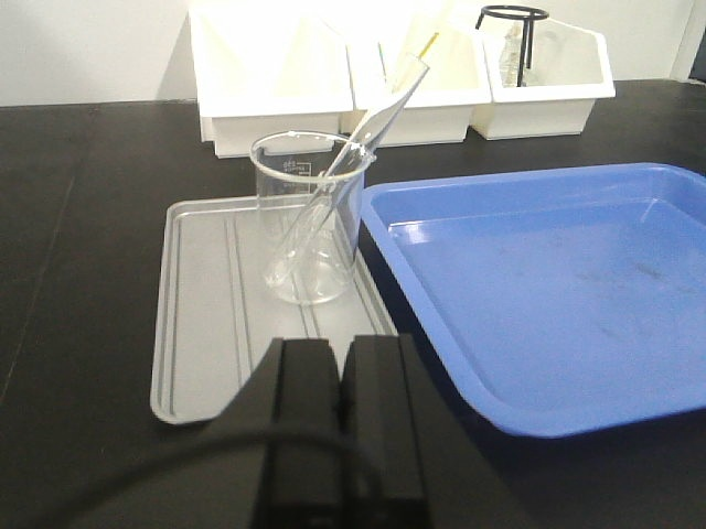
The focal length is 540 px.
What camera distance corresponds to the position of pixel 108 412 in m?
0.289

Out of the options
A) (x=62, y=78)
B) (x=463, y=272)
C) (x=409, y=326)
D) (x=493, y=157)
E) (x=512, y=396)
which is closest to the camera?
(x=512, y=396)

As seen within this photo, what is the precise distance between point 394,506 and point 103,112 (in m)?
0.702

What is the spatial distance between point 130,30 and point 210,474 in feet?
2.351

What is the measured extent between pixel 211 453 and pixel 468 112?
590 millimetres

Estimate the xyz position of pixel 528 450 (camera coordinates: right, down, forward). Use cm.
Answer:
(9.6, 10.7, 27.9)

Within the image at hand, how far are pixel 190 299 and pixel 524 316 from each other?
8.88 inches

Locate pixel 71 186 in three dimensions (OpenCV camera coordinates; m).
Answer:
(-0.251, -0.051, 0.507)

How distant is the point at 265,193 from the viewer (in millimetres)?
334

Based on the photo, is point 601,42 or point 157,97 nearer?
point 601,42

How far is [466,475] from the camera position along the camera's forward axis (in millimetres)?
74

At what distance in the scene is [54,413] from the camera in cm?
28.8

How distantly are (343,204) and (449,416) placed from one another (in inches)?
10.04

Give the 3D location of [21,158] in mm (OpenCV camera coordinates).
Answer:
(-325, -85, 555)

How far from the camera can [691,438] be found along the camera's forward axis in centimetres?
28.9

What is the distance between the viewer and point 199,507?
0.202 ft

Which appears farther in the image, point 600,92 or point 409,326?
point 600,92

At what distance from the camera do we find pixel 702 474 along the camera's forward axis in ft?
0.887

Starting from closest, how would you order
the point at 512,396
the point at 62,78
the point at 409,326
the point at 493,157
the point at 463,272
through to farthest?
the point at 512,396
the point at 409,326
the point at 463,272
the point at 493,157
the point at 62,78

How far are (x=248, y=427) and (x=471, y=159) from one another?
1.809ft

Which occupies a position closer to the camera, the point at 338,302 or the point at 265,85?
the point at 338,302

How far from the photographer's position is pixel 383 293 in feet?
1.275

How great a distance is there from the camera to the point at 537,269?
1.369 feet
